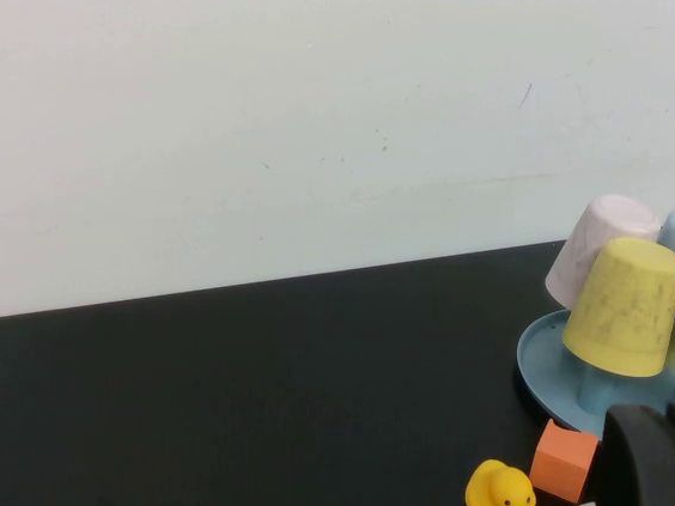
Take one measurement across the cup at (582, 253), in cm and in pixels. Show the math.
Actual size ≈ 10.2 cm
Endpoints: (545, 285), (642, 204)
Apparent size = √((642 - 545)² + (285 - 204)²) = 126 px
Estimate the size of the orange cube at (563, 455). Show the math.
Actual size ≈ 4.5 cm
Endpoints: (551, 493), (572, 431)
Apparent size = √((572 - 551)² + (493 - 431)²) = 65 px
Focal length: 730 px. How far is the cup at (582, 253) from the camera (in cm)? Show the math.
Depth = focal length × actual size / apparent size = 730 × 10.2 / 126 = 59.1 cm
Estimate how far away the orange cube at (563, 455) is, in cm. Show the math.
Depth = focal length × actual size / apparent size = 730 × 4.5 / 65 = 50.5 cm
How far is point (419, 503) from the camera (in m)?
0.489
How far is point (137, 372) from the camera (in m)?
0.568
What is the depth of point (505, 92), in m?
0.717
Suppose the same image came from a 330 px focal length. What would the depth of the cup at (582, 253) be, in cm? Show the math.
Depth = focal length × actual size / apparent size = 330 × 10.2 / 126 = 26.7 cm
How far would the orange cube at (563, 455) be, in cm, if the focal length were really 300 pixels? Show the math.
Depth = focal length × actual size / apparent size = 300 × 4.5 / 65 = 20.8 cm
